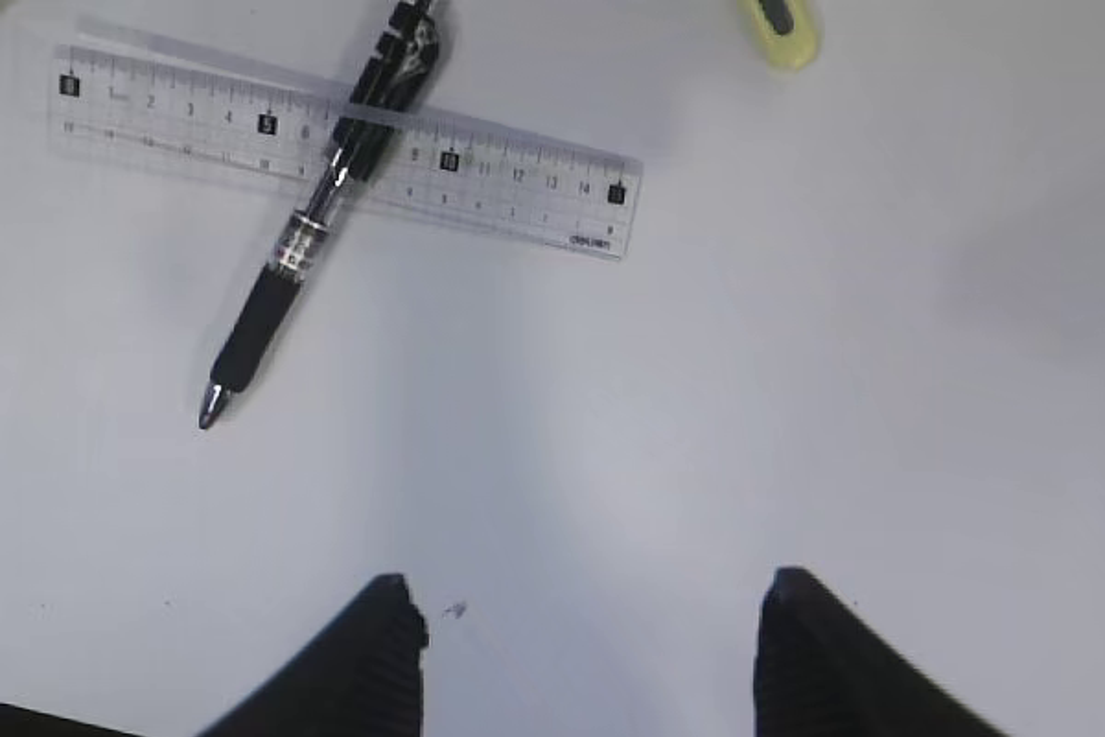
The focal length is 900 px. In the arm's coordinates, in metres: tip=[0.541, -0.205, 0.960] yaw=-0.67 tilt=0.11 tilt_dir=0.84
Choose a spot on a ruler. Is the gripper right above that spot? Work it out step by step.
Ruler: pixel (465, 174)
Spot straight below the gripper: (570, 322)
Error right in the image ~ -0.031 m
Error up in the image ~ 0.043 m
Image right, in the arm's axes = (cos(yaw), sin(yaw)) = (cos(-0.67), sin(-0.67)) = (0.784, -0.621)
Image up, in the arm's axes = (-sin(yaw), cos(yaw)) = (0.621, 0.784)
Move = error right * image right + error up * image up = -0.031 * (0.784, -0.621) + 0.043 * (0.621, 0.784) = (0.002, 0.053) m
New position = tip + move = (0.541, -0.205) + (0.002, 0.053) = (0.543, -0.152) m
Distance to move = sqrt(0.002**2 + 0.053**2) = 0.053 m
Lined up (within 0.02 m)? 0.053 >= 0.02, so no
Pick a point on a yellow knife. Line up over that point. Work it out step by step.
Yellow knife: pixel (796, 45)
Spot straight below the gripper: (570, 322)
Error right in the image ~ 0.065 m
Error up in the image ~ 0.079 m
Image right, in the arm's axes = (cos(yaw), sin(yaw)) = (cos(-0.67), sin(-0.67)) = (0.784, -0.621)
Image up, in the arm's axes = (-sin(yaw), cos(yaw)) = (0.621, 0.784)
Move = error right * image right + error up * image up = 0.065 * (0.784, -0.621) + 0.079 * (0.621, 0.784) = (0.100, 0.022) m
New position = tip + move = (0.541, -0.205) + (0.100, 0.022) = (0.641, -0.183) m
Distance to move = sqrt(0.100**2 + 0.022**2) = 0.102 m
Lined up to begin with (within 0.02 m)? 0.102 >= 0.02, so no
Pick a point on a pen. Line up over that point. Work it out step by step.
Pen: pixel (398, 69)
Spot straight below the gripper: (570, 322)
Error right in the image ~ -0.048 m
Error up in the image ~ 0.072 m
Image right, in the arm's axes = (cos(yaw), sin(yaw)) = (cos(-0.67), sin(-0.67)) = (0.784, -0.621)
Image up, in the arm's axes = (-sin(yaw), cos(yaw)) = (0.621, 0.784)
Move = error right * image right + error up * image up = -0.048 * (0.784, -0.621) + 0.072 * (0.621, 0.784) = (0.007, 0.086) m
New position = tip + move = (0.541, -0.205) + (0.007, 0.086) = (0.548, -0.119) m
Distance to move = sqrt(0.007**2 + 0.086**2) = 0.086 m
Lined up to begin with (within 0.02 m)? 0.086 >= 0.02, so no
